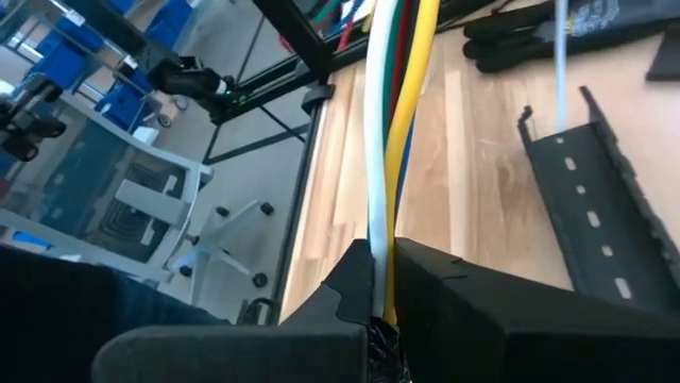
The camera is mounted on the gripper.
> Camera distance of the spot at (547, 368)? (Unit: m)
0.036 m
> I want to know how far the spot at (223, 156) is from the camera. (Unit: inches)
96.7 in
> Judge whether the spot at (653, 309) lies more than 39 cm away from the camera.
nope
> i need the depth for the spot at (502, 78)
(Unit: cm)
35.3 cm
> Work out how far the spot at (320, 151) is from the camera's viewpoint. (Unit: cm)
46.5 cm
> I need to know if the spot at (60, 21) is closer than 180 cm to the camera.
nope
